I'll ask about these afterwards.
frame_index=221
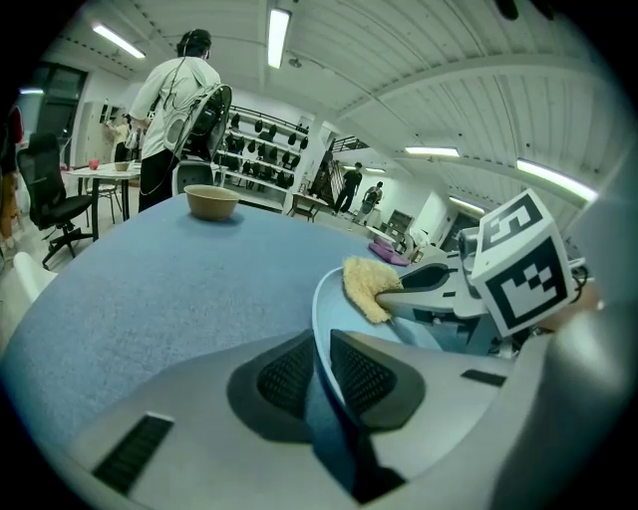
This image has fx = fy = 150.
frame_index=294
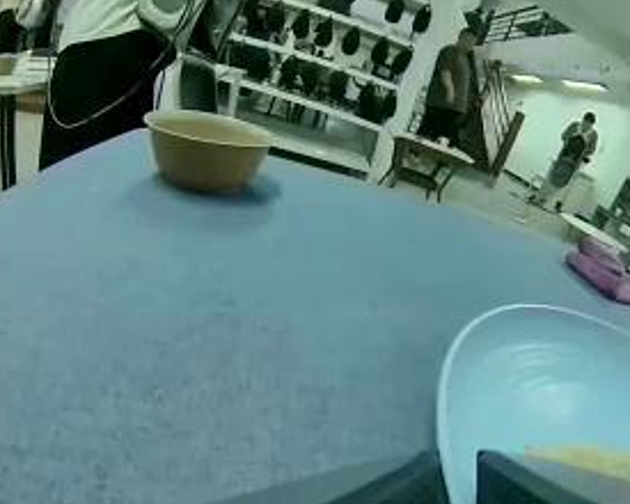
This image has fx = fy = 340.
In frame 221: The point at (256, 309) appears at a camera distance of 0.13 m.
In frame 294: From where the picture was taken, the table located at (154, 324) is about 0.16 m away.
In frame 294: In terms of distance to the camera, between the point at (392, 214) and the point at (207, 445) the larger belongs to the point at (392, 214).
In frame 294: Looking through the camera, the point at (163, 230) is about 0.24 m away.
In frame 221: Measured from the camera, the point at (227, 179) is 2.85 m away.
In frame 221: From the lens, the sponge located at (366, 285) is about 0.19 m away.
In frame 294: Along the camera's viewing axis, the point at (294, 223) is 0.30 m out.
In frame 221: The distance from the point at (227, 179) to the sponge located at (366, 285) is 3.81 m.
